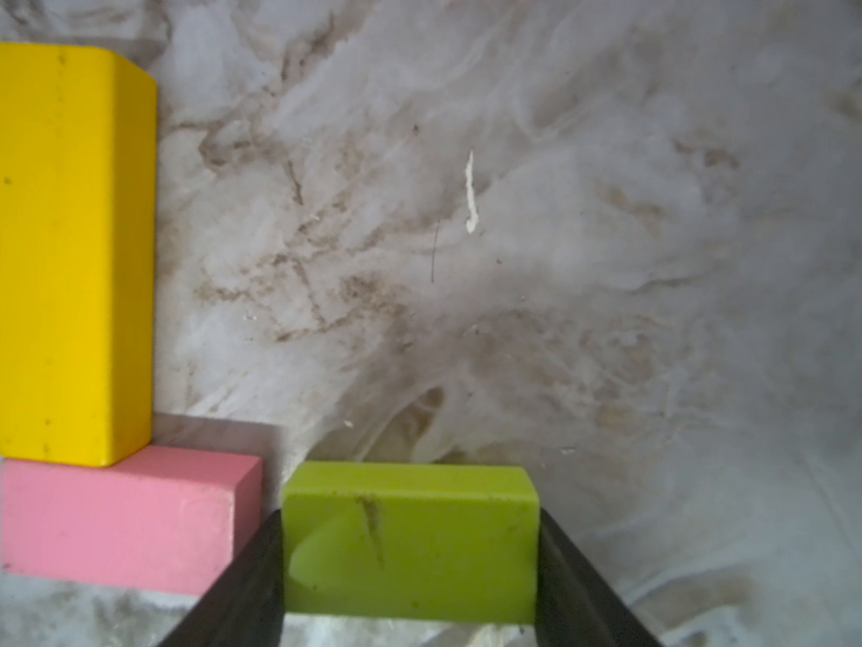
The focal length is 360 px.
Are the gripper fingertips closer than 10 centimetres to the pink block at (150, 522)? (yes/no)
Yes
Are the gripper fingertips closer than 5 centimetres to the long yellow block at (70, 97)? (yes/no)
No
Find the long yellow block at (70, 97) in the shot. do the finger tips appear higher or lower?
Lower
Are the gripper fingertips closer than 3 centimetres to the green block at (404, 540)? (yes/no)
Yes
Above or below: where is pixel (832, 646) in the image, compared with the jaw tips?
Below
